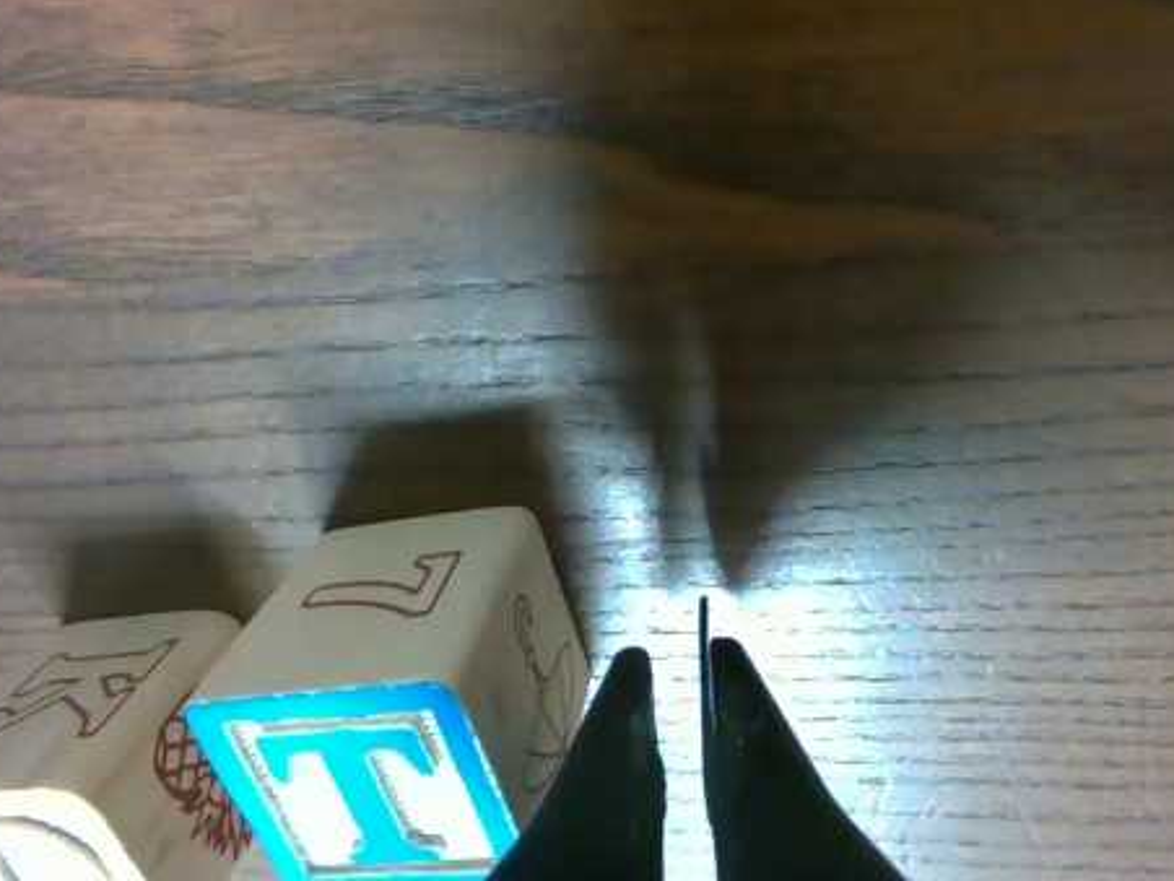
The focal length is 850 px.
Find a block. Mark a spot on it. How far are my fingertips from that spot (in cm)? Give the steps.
Where the fingertips would meet: at (657, 719), depth ≈ 9.5 cm
Block: at (393, 695), depth ≈ 7.9 cm
Ahead = object depth − fingertip depth = 7.9 − 9.5 = -1.6 cm
Right of the fingertips ≈ -2.5 cm
Down from the fingertips ≈ -0.8 cm
Total distance = √(ahead² + right² + down²) = √((-1.6)² + (-2.5)² + (-0.8)²) = 3.1 cm
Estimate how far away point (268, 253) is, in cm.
9.3
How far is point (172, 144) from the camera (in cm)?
8.9
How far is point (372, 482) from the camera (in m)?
0.105
